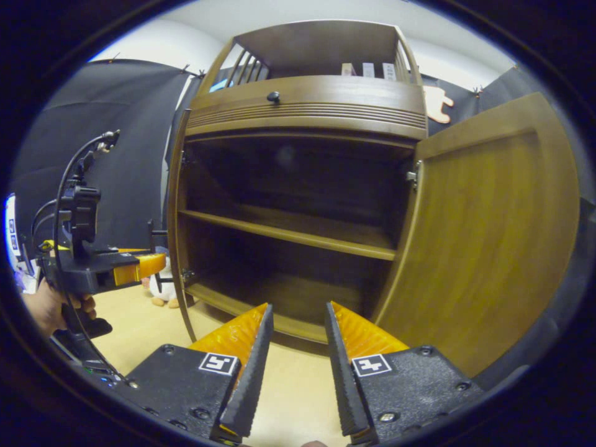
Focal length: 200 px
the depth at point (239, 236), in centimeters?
80.0cm.
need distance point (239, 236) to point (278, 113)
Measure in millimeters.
597mm.
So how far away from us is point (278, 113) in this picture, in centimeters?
32.6cm.
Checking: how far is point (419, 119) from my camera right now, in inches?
9.9in.
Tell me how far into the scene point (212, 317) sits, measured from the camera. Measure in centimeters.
55.4cm.
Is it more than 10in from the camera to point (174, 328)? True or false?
True.
